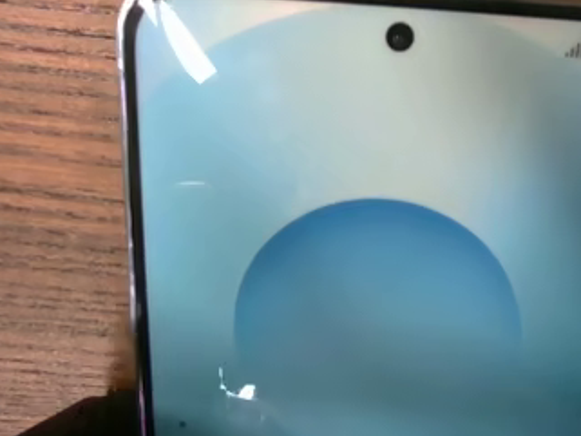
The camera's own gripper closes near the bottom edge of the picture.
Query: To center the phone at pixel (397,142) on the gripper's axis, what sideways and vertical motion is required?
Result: right: 4 millimetres, then up: 47 millimetres
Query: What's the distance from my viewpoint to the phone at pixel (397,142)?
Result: 80 millimetres
